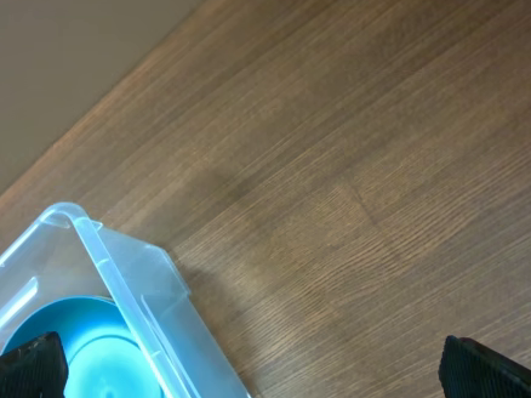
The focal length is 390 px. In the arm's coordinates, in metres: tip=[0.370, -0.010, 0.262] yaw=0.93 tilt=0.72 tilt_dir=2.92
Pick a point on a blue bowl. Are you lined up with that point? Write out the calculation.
Blue bowl: at (114, 396)
Spot straight below the gripper: (367, 311)
Gap right in the image ~ -0.238 m
Gap up in the image ~ -0.083 m
Image right, in the arm's axes = (cos(yaw), sin(yaw)) = (cos(0.93), sin(0.93)) = (0.598, 0.802)
Image up, in the arm's axes = (-sin(yaw), cos(yaw)) = (-0.802, 0.598)
Move = gap right * image right + gap up * image up = -0.238 * (0.598, 0.802) + (-0.083) * (-0.802, 0.598) = (-0.076, -0.241) m
Goal = tip + move = (0.370, -0.010) + (-0.076, -0.241) = (0.294, -0.251) m
Distance to move = sqrt((-0.076)**2 + (-0.241)**2) = 0.253 m
Lined up (within 0.02 m)? 0.253 >= 0.02, so no
